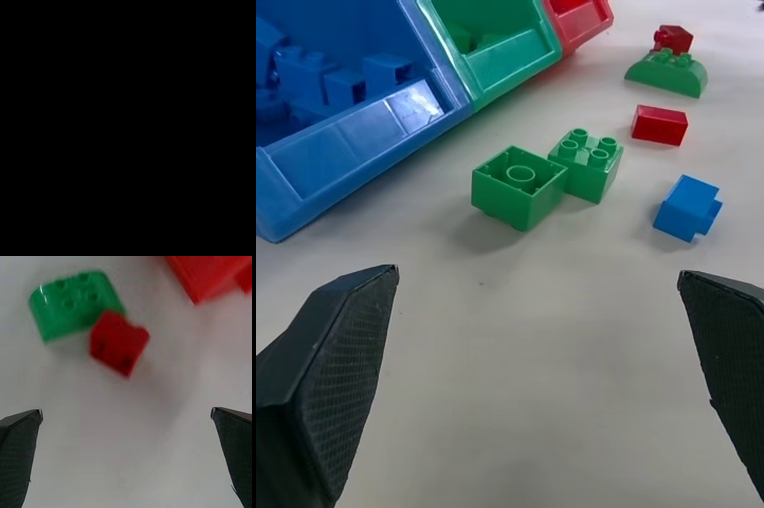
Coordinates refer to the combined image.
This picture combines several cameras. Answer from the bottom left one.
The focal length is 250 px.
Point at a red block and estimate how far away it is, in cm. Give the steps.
Pixel: (118, 343)
Opposite edges: (92, 328), (139, 355)
Apparent size = sqrt((139 - 92)**2 + (355 - 328)**2) = 54 px
Physical size ~ 3.3 cm
Distance = focal length * physical size / apparent size = 250 * 3.3 / 54 = 15.3 cm
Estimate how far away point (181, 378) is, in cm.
17.0
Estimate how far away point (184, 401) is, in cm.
16.5
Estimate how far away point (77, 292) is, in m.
0.165
